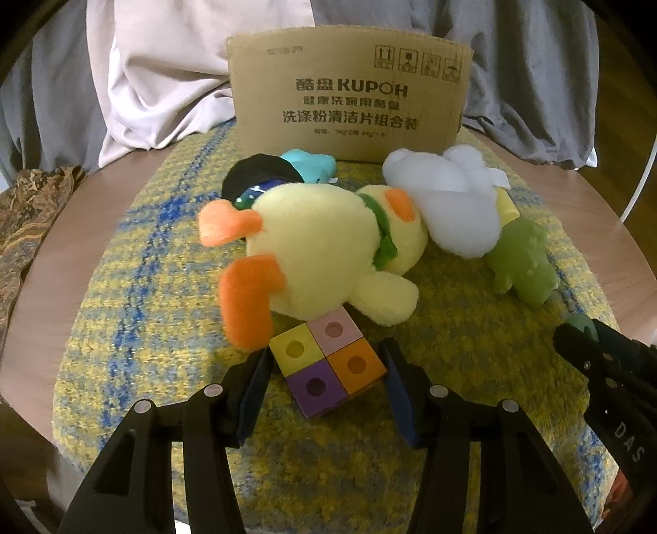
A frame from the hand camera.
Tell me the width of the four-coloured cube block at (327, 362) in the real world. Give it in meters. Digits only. 0.038
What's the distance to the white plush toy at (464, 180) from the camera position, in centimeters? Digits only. 14.9
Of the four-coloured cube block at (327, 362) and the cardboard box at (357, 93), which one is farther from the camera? cardboard box
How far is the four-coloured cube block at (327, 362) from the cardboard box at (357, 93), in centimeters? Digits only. 22.5
